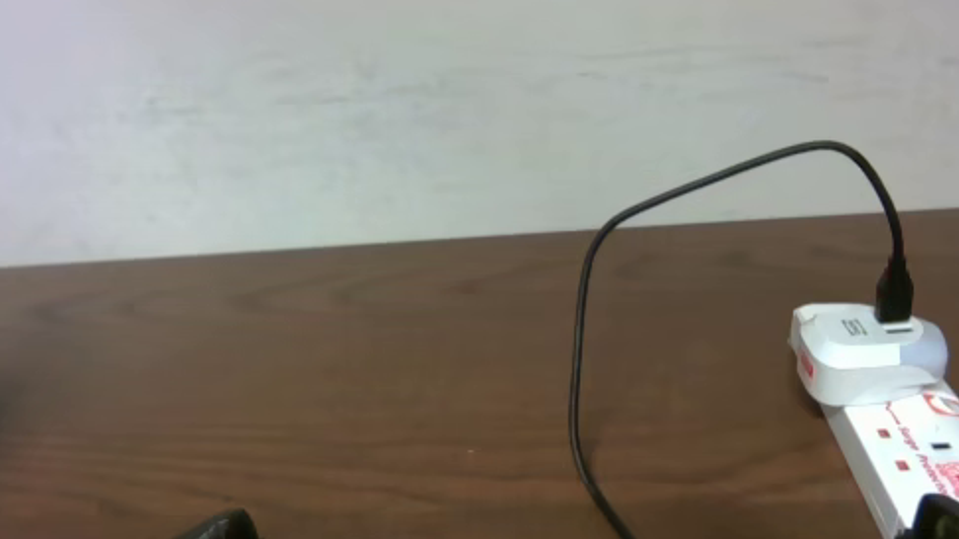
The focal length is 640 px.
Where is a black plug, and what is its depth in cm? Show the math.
Position in the image: (894, 293)
Opposite edges: (893, 257), (893, 320)
Size in pixels = 320 - 257 = 63 px
Real size ≈ 3.2 cm
Depth = focal length * real size / size in pixels = 640 * 3.2 / 63 = 32.5 cm
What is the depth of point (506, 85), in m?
0.55
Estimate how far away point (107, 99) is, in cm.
57.3
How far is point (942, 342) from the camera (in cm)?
32.6
